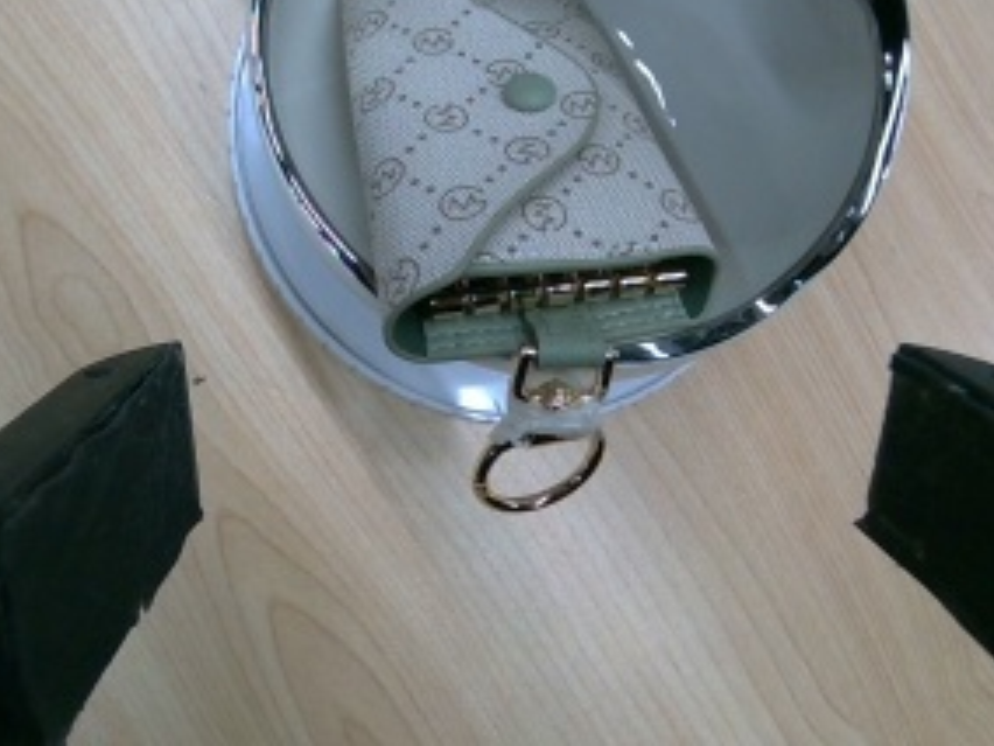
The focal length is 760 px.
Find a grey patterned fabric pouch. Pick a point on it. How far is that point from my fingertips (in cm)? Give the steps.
Where the fingertips would meet: at (527, 369), depth ≈ 11.2 cm
Grey patterned fabric pouch: at (544, 239), depth ≈ 13.5 cm
Ahead = object depth - fingertip depth = 13.5 - 11.2 = 2.3 cm
Right of the fingertips ≈ 0.5 cm
Down from the fingertips ≈ -2.2 cm
Distance = √(ahead² + right² + down²) = √(2.3² + 0.5² + (-2.2)²) = 3.2 cm
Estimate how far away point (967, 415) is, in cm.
7.7
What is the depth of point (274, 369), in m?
0.215
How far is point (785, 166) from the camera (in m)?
0.159
